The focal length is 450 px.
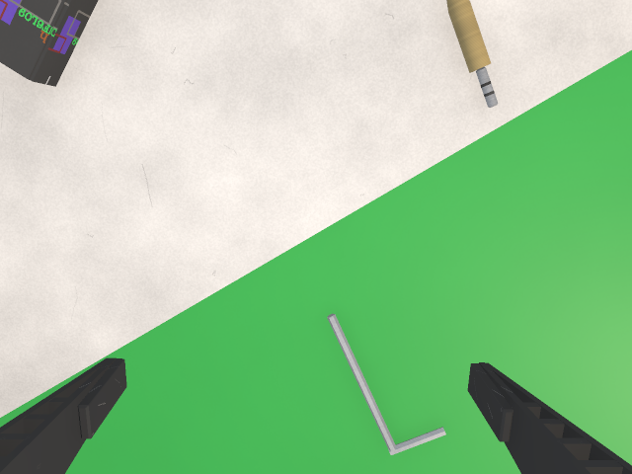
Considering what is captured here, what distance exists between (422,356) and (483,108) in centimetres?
10.0

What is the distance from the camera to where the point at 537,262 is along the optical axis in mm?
176

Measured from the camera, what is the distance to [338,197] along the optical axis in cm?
17.1

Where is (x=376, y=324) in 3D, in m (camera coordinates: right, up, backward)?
(0.025, -0.035, -0.181)

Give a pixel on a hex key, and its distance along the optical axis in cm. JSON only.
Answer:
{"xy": [371, 401], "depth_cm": 18.5}

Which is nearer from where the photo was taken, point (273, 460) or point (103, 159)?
point (103, 159)

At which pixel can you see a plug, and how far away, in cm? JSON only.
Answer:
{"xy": [472, 44], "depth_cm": 15.3}

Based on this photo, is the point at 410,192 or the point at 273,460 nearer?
the point at 410,192

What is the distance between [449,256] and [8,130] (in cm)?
17.4

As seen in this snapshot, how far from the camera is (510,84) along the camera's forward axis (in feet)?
0.53

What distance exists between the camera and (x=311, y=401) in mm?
189

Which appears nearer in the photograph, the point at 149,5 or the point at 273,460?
the point at 149,5

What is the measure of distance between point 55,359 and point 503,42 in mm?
213

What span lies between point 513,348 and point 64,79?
201 mm

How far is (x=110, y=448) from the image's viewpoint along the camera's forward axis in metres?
0.19

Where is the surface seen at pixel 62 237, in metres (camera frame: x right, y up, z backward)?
(-0.099, 0.000, -0.176)

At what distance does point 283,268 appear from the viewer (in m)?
0.18

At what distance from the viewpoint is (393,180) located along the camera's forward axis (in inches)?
6.67

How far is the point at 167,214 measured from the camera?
17.3 cm
